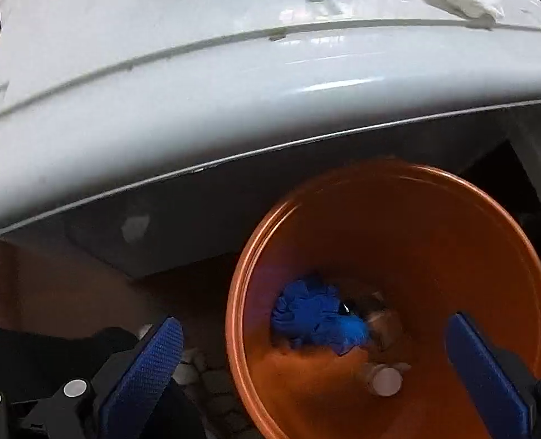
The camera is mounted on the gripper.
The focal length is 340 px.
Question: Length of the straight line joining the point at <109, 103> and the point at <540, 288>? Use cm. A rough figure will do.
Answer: 31 cm

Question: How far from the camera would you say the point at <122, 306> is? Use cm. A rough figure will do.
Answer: 48 cm

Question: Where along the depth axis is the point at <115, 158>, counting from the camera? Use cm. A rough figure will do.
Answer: 15 cm

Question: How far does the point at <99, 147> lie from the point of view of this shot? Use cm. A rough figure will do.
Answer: 15 cm

